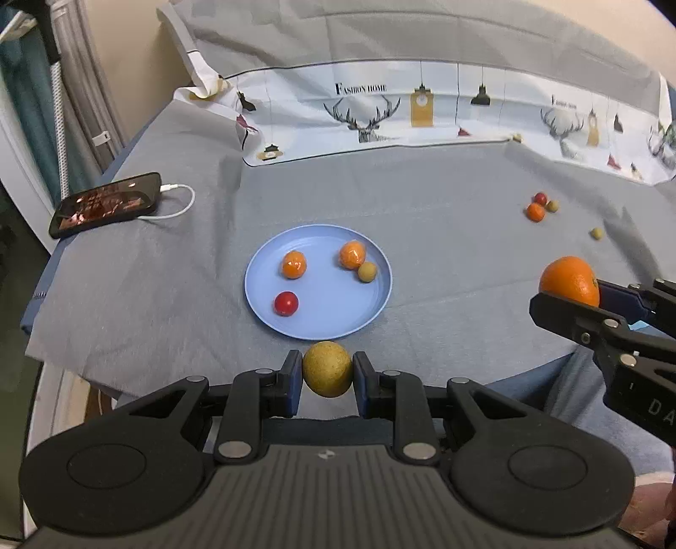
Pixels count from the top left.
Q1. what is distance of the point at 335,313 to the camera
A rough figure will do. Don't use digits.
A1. four hundred thirteen millimetres

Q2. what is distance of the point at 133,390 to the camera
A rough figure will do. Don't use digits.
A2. two hundred thirty-nine millimetres

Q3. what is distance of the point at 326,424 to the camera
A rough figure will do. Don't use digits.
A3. three hundred thirty-two millimetres

